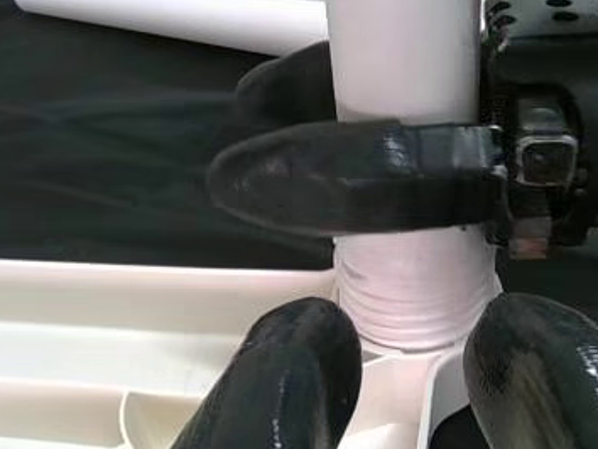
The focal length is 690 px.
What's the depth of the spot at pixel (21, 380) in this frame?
22.3 cm

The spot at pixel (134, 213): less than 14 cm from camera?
no

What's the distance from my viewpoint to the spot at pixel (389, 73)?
16.8 cm

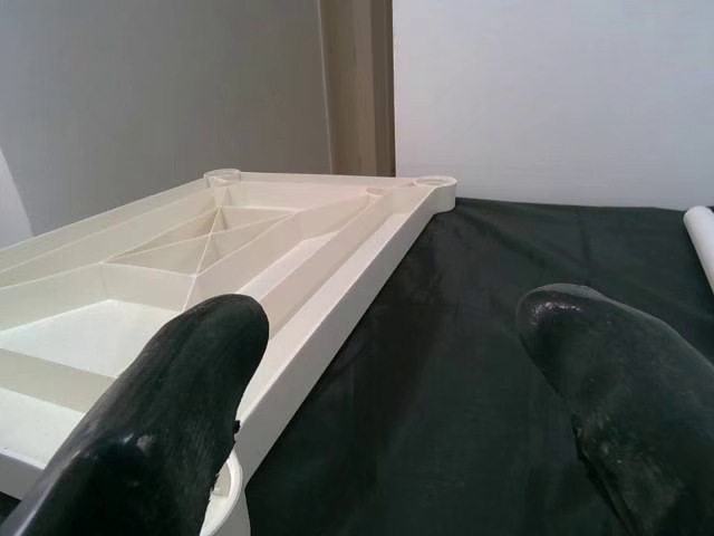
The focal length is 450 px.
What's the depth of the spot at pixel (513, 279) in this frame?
39.0 cm

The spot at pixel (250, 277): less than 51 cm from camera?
yes

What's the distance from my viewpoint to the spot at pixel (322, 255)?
34.4 cm

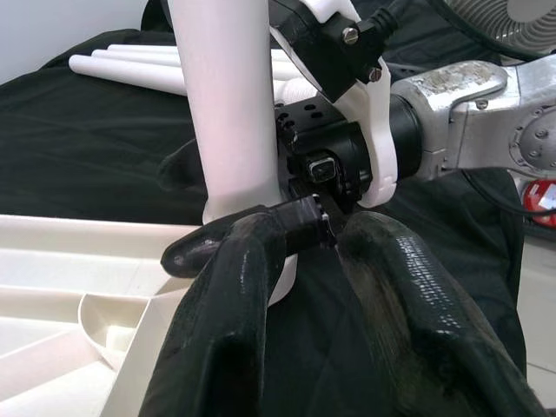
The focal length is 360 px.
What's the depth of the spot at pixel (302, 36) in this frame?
14.0 cm

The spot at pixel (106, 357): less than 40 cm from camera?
yes

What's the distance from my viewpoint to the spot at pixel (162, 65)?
49.4 cm

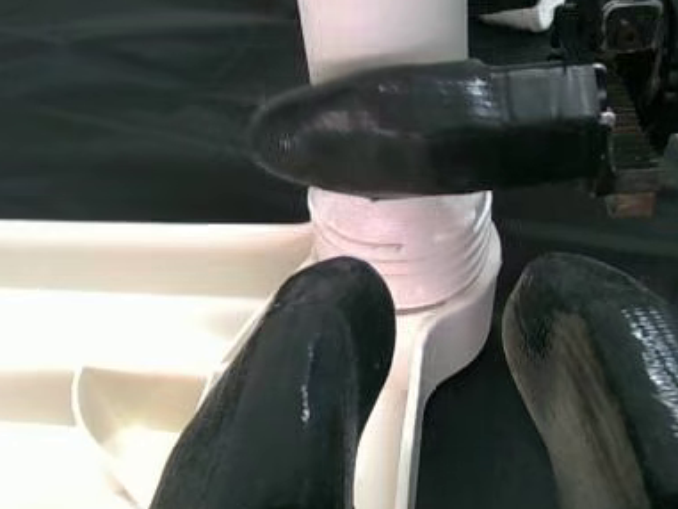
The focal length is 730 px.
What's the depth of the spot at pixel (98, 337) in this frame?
23.6 cm

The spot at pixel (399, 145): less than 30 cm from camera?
yes

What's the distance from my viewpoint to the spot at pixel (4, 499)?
20.4 cm

